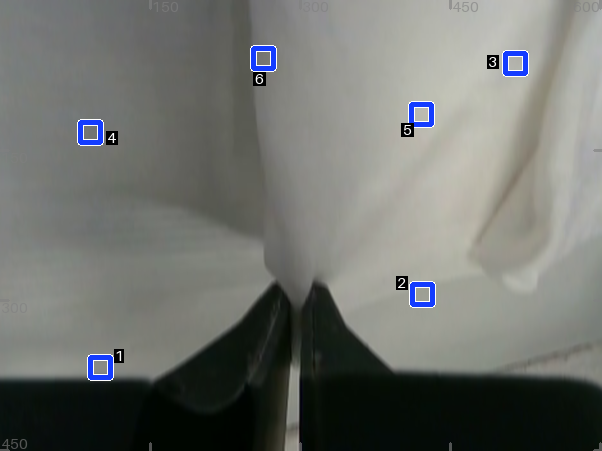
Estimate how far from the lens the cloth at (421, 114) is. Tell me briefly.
15.0 centimeters.

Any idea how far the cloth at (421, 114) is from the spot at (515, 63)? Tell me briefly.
Around 3.5 centimeters, point to point.

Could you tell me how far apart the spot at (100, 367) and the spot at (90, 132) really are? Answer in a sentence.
I get 8.8 centimeters.

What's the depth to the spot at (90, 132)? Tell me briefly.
Roughly 11.4 centimeters.

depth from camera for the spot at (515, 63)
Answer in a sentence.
It's roughly 15.2 centimeters from the lens.

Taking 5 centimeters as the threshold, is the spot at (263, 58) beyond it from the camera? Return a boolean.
True

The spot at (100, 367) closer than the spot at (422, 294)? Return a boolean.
True

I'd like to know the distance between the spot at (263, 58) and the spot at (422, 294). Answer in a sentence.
My estimate is 13.4 centimeters.

